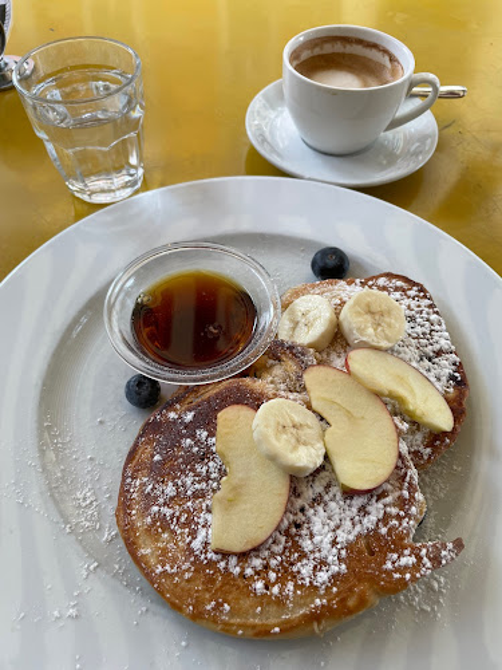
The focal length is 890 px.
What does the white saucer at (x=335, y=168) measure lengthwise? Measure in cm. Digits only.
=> 12.1
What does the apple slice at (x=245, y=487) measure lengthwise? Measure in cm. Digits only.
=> 6.8
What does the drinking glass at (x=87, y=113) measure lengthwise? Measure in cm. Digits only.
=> 10.7
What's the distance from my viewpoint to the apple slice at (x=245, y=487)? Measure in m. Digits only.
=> 0.418
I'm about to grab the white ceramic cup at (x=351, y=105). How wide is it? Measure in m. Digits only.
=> 0.095
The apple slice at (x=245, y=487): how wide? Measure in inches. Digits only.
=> 1.4
